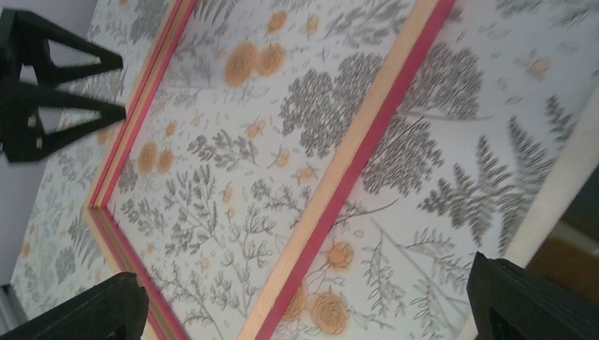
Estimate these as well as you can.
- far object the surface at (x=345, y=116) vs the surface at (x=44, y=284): The surface at (x=44, y=284).
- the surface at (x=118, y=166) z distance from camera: 43.8 centimetres.
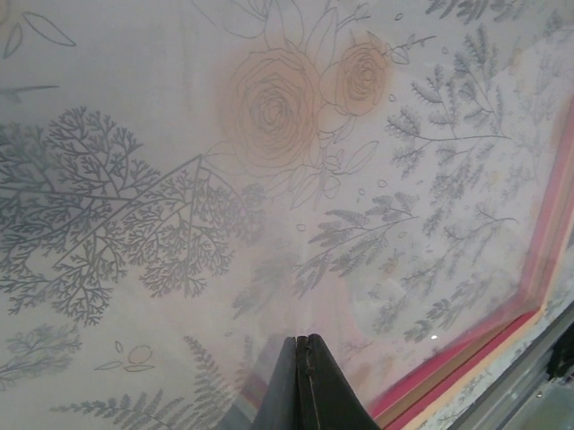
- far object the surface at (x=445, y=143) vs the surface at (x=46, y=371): The surface at (x=445, y=143).
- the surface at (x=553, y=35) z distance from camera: 22.6 centimetres.
